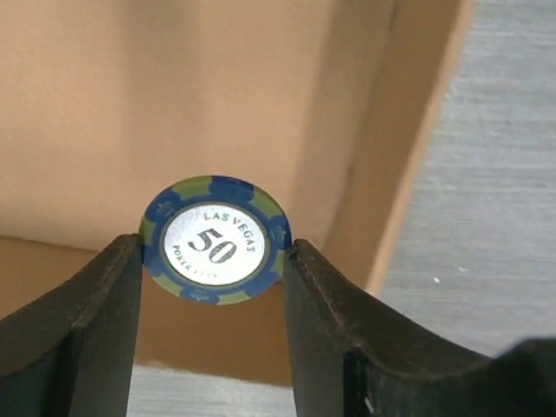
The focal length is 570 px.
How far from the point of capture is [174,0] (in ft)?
0.681

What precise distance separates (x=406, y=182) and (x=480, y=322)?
0.132 metres

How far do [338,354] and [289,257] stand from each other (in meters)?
0.052

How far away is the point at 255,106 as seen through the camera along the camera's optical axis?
227mm

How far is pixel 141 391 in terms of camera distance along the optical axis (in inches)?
11.57

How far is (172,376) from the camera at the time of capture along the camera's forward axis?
290mm

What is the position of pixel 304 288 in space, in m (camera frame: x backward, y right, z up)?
(-0.118, 0.005, -0.016)

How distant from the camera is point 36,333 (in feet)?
0.267

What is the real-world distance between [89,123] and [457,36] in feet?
0.474

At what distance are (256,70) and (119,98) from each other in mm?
56

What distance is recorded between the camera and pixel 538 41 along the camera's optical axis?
221 mm

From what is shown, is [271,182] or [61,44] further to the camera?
[271,182]

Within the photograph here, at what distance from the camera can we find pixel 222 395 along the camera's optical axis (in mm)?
296

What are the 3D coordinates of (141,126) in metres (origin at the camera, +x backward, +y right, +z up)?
(-0.228, -0.056, 0.034)

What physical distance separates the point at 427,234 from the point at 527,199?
0.142ft

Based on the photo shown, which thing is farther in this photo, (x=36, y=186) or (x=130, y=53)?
(x=36, y=186)

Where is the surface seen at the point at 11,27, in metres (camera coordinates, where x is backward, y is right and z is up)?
(-0.209, -0.103, 0.070)

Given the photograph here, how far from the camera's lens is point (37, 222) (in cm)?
24.6

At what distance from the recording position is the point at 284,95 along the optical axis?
226mm

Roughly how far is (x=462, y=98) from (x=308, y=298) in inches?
5.80

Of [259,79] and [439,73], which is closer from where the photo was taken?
[439,73]

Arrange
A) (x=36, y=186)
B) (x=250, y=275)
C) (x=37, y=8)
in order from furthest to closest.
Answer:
(x=36, y=186), (x=37, y=8), (x=250, y=275)

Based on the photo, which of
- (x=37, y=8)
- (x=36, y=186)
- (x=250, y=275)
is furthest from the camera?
(x=36, y=186)
